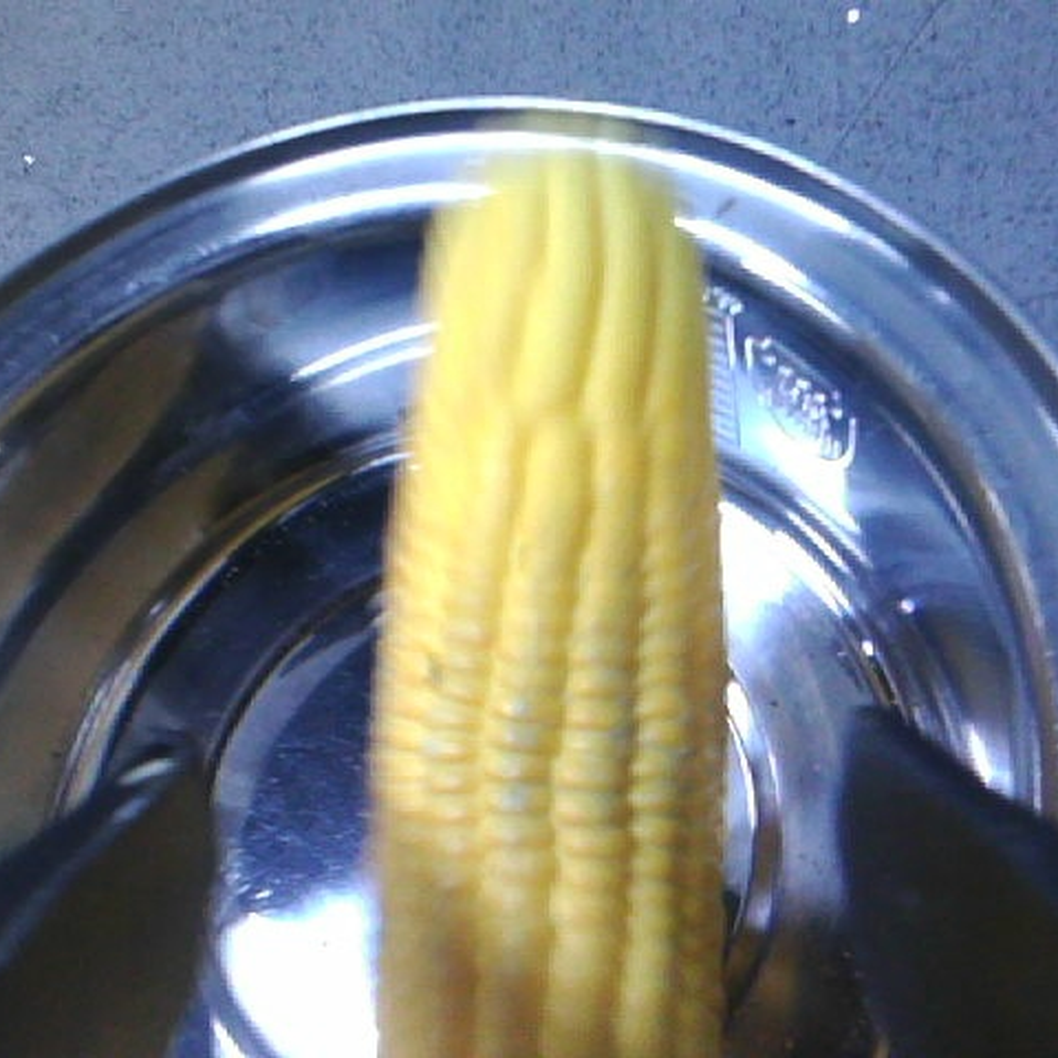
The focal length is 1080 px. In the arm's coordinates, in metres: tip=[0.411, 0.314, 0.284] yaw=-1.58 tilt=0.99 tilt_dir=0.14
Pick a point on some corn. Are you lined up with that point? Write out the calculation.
Corn: at (549, 732)
Going straight down, the gripper lands at: (533, 822)
Gap right in the image ≈ 0.003 m
Gap up in the image ≈ 0.009 m
Image right, in the arm's axes = (cos(yaw), sin(yaw)) = (cos(-1.58), sin(-1.58)) = (-0.009, -1.000)
Image up, in the arm's axes = (-sin(yaw), cos(yaw)) = (1.000, -0.009)
Move = gap right × image right + gap up × image up = 0.003 × (-0.009, -1.000) + 0.009 × (1.000, -0.009) = (0.009, -0.003) m
New position = tip + move = (0.411, 0.314) + (0.009, -0.003) = (0.420, 0.311) m
Distance to move = √(0.009² + (-0.003)²) = 0.009 m
Lined up (within 0.02 m)? 0.009 < 0.02, so yes
